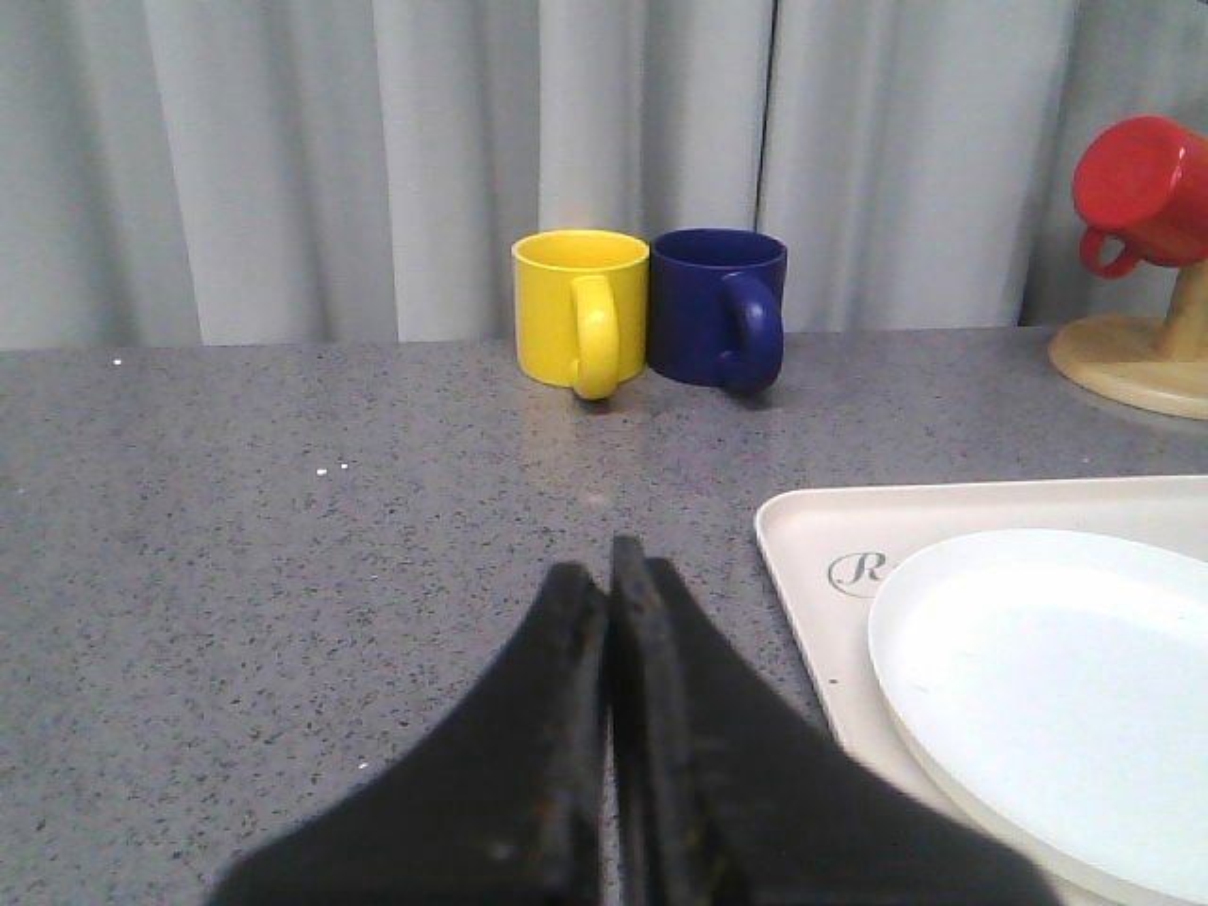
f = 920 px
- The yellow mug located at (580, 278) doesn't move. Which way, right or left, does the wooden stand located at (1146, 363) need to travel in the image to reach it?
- Left.
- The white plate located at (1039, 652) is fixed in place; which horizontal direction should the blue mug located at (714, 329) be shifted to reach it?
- Right.
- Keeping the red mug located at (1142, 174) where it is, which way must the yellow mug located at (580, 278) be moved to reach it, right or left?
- Right.
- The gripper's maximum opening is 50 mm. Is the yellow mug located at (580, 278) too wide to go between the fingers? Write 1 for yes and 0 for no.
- 1
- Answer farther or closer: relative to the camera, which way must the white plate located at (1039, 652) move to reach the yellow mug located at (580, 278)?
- Farther.
